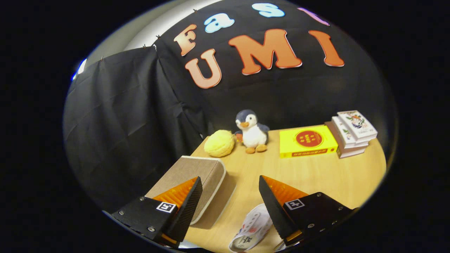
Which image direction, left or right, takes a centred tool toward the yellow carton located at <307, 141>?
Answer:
right
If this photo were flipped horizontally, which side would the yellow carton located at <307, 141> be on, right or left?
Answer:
left
